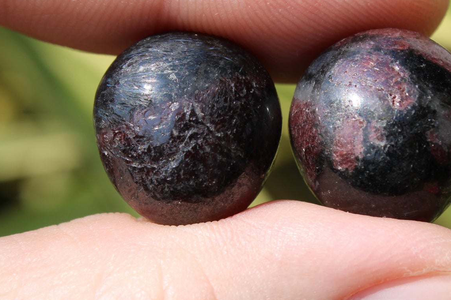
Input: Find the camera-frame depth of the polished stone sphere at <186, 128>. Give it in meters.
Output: 0.075 m
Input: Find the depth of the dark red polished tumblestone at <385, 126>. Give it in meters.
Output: 0.074 m
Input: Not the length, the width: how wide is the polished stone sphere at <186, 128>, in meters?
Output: 0.017 m
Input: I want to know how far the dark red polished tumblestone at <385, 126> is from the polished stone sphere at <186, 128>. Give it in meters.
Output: 0.018 m
